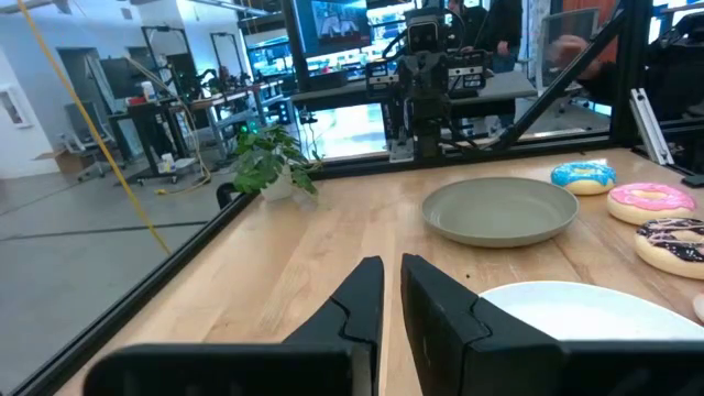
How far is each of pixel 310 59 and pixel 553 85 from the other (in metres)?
0.774

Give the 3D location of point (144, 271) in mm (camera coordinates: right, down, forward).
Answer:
(-1350, 445, 2269)

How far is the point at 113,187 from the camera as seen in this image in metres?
4.304

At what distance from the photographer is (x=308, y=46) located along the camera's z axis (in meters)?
1.149

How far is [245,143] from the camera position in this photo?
0.679 meters

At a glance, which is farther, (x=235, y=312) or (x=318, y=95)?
(x=318, y=95)

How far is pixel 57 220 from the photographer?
3500mm

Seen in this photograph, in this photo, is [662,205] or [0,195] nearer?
[662,205]

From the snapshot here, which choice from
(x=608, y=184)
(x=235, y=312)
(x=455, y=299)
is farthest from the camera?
(x=608, y=184)

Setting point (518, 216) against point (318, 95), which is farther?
point (318, 95)

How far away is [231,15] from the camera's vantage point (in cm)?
441.4

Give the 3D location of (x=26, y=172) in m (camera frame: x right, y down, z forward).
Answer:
(-4.189, -0.379, 4.500)

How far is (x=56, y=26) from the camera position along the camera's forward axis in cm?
393.6

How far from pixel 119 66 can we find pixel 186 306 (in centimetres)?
473.8

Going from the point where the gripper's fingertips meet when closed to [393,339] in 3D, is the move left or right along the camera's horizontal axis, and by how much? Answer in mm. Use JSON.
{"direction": "right", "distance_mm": 24}

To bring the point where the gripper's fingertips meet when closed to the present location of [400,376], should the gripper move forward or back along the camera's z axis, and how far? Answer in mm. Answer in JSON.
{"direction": "forward", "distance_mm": 168}

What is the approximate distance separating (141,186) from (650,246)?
4762mm

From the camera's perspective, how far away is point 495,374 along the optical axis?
4.9 centimetres

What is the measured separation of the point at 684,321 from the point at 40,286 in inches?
121.74

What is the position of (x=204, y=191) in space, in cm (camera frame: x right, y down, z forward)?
(-152.1, -9.9, 358.0)

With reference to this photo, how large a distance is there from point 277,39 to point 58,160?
3.265 metres

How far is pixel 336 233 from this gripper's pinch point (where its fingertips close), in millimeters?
419

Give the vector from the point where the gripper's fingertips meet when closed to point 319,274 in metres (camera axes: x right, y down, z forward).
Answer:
(-0.053, 0.069, 0.322)

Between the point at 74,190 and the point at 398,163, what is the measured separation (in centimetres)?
512.9

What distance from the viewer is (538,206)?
1.601 feet

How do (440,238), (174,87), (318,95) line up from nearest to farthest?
(440,238) < (318,95) < (174,87)

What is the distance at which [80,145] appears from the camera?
4672 mm
